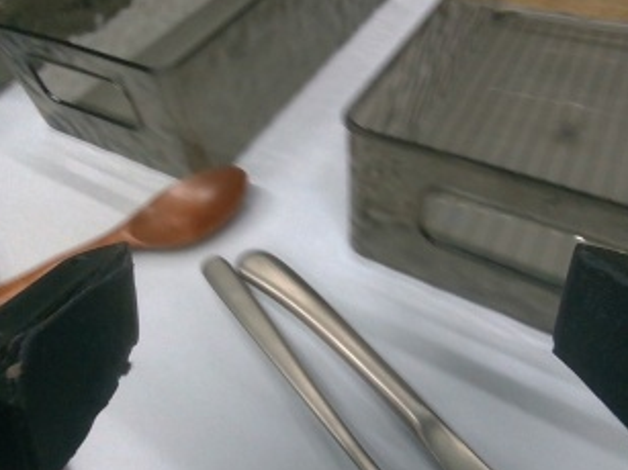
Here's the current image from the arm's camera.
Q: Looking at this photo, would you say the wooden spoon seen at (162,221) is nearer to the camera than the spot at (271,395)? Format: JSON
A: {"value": false}
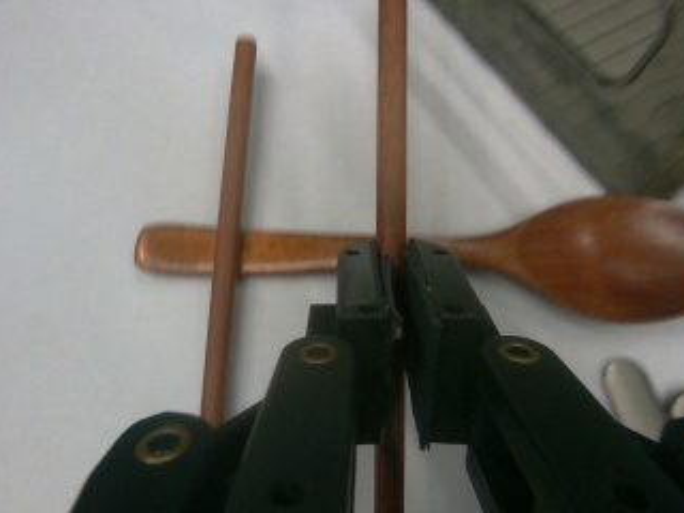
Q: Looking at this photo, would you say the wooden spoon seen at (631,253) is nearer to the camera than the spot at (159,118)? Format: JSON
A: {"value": true}
